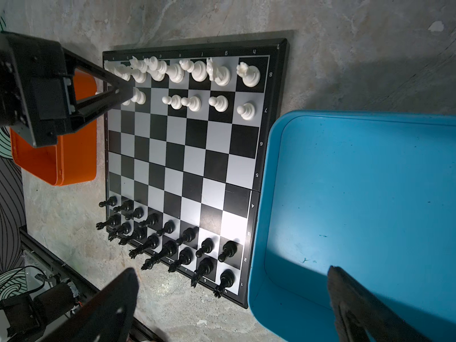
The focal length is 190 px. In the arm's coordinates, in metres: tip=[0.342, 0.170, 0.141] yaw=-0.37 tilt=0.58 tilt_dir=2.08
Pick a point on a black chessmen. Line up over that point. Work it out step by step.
Black chessmen: at (186, 255)
Where the gripper would land: (283, 205)
Offset right in the image ≈ -0.123 m
Offset up in the image ≈ -0.077 m
Image right, in the arm's axes = (cos(yaw), sin(yaw)) = (cos(-0.37), sin(-0.37)) = (0.932, -0.362)
Image up, in the arm's axes = (-sin(yaw), cos(yaw)) = (0.362, 0.932)
Move = offset right × image right + offset up × image up = -0.123 × (0.932, -0.362) + (-0.077) × (0.362, 0.932) = (-0.143, -0.027) m
New position = tip + move = (0.342, 0.170) + (-0.143, -0.027) = (0.199, 0.143) m
Length of the move = √((-0.143)² + (-0.027)²) = 0.146 m
Already lined up (within 0.02 m)? 0.146 ≥ 0.02, so no
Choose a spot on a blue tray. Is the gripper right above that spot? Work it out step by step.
Blue tray: at (378, 201)
Where the gripper would land: (283, 205)
Offset right in the image ≈ 0.083 m
Offset up in the image ≈ 0.013 m
Image right, in the arm's axes = (cos(yaw), sin(yaw)) = (cos(-0.37), sin(-0.37)) = (0.932, -0.362)
Image up, in the arm's axes = (-sin(yaw), cos(yaw)) = (0.362, 0.932)
Move = offset right × image right + offset up × image up = 0.083 × (0.932, -0.362) + 0.013 × (0.362, 0.932) = (0.082, -0.018) m
New position = tip + move = (0.342, 0.170) + (0.082, -0.018) = (0.424, 0.152) m
Length of the move = √(0.082² + (-0.018)²) = 0.084 m
Lined up (within 0.02 m)? 0.084 ≥ 0.02, so no
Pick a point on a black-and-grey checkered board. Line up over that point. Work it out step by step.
Black-and-grey checkered board: at (184, 159)
Where the gripper would land: (283, 205)
Offset right in the image ≈ -0.123 m
Offset up in the image ≈ 0.044 m
Image right, in the arm's axes = (cos(yaw), sin(yaw)) = (cos(-0.37), sin(-0.37)) = (0.932, -0.362)
Image up, in the arm's axes = (-sin(yaw), cos(yaw)) = (0.362, 0.932)
Move = offset right × image right + offset up × image up = -0.123 × (0.932, -0.362) + 0.044 × (0.362, 0.932) = (-0.099, 0.086) m
New position = tip + move = (0.342, 0.170) + (-0.099, 0.086) = (0.243, 0.256) m
Length of the move = √((-0.099)² + 0.086²) = 0.131 m
Already lined up (within 0.02 m)? 0.131 ≥ 0.02, so no
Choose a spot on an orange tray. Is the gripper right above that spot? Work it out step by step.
Orange tray: at (63, 164)
Where the gripper would land: (283, 205)
Offset right in the image ≈ -0.350 m
Offset up in the image ≈ 0.034 m
Image right, in the arm's axes = (cos(yaw), sin(yaw)) = (cos(-0.37), sin(-0.37)) = (0.932, -0.362)
Image up, in the arm's axes = (-sin(yaw), cos(yaw)) = (0.362, 0.932)
Move = offset right × image right + offset up × image up = -0.350 × (0.932, -0.362) + 0.034 × (0.362, 0.932) = (-0.314, 0.158) m
New position = tip + move = (0.342, 0.170) + (-0.314, 0.158) = (0.028, 0.328) m
Length of the move = √((-0.314)² + 0.158²) = 0.352 m
Lined up (within 0.02 m)? 0.352 ≥ 0.02, so no
